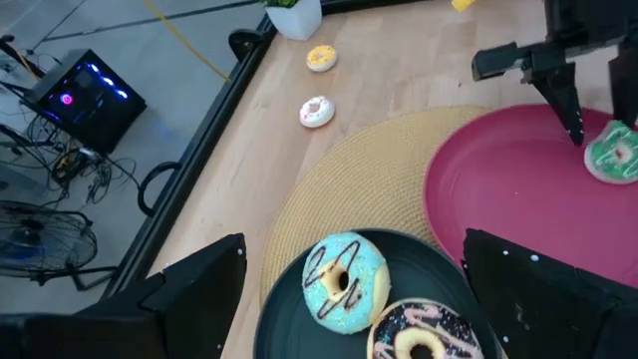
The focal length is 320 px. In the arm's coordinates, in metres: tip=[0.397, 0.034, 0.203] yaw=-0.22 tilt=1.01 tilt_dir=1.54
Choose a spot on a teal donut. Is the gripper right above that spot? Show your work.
Teal donut: at (346, 275)
Where the gripper would land: (402, 337)
Gap right in the picture ≈ -0.042 m
Gap up in the picture ≈ 0.054 m
Picture right, in the arm's axes = (cos(yaw), sin(yaw)) = (cos(-0.22), sin(-0.22)) = (0.976, -0.218)
Picture up, in the arm's axes = (-sin(yaw), cos(yaw)) = (0.218, 0.976)
Move = gap right · picture right + gap up · picture up = -0.042 · (0.976, -0.218) + 0.054 · (0.218, 0.976) = (-0.029, 0.062) m
New position = tip + move = (0.397, 0.034) + (-0.029, 0.062) = (0.368, 0.096) m
Distance to move = √((-0.029)² + 0.062²) = 0.068 m
Lined up (within 0.02 m)? 0.068 ≥ 0.02, so no
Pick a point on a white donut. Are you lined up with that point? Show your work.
White donut: at (317, 109)
Where the gripper would land: (402, 337)
Gap right in the picture ≈ -0.072 m
Gap up in the picture ≈ 0.288 m
Picture right, in the arm's axes = (cos(yaw), sin(yaw)) = (cos(-0.22), sin(-0.22)) = (0.976, -0.218)
Picture up, in the arm's axes = (-sin(yaw), cos(yaw)) = (0.218, 0.976)
Move = gap right · picture right + gap up · picture up = -0.072 · (0.976, -0.218) + 0.288 · (0.218, 0.976) = (-0.007, 0.297) m
New position = tip + move = (0.397, 0.034) + (-0.007, 0.297) = (0.390, 0.331) m
Distance to move = √((-0.007)² + 0.297²) = 0.297 m
Lined up (within 0.02 m)? 0.297 ≥ 0.02, so no
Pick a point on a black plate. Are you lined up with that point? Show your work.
Black plate: at (426, 277)
Where the gripper would land: (402, 337)
Gap right in the picture ≈ 0.026 m
Gap up in the picture ≈ 0.051 m
Picture right, in the arm's axes = (cos(yaw), sin(yaw)) = (cos(-0.22), sin(-0.22)) = (0.976, -0.218)
Picture up, in the arm's axes = (-sin(yaw), cos(yaw)) = (0.218, 0.976)
Move = gap right · picture right + gap up · picture up = 0.026 · (0.976, -0.218) + 0.051 · (0.218, 0.976) = (0.036, 0.044) m
New position = tip + move = (0.397, 0.034) + (0.036, 0.044) = (0.433, 0.078) m
Distance to move = √(0.036² + 0.044²) = 0.057 m
Lined up (within 0.02 m)? 0.057 ≥ 0.02, so no
